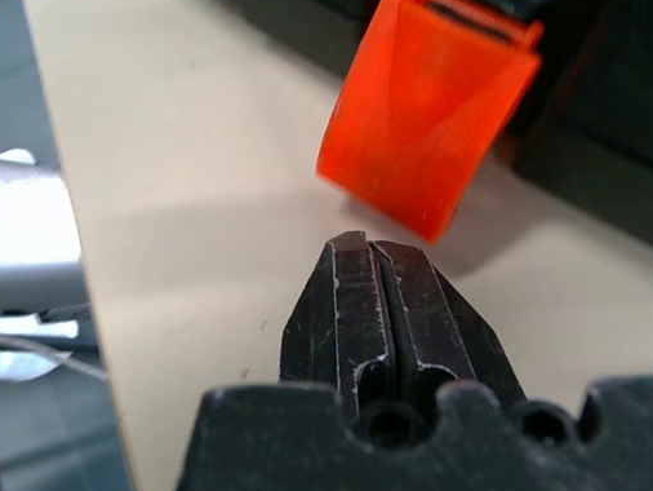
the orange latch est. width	1.1 inches.
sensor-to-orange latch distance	3.5 inches.
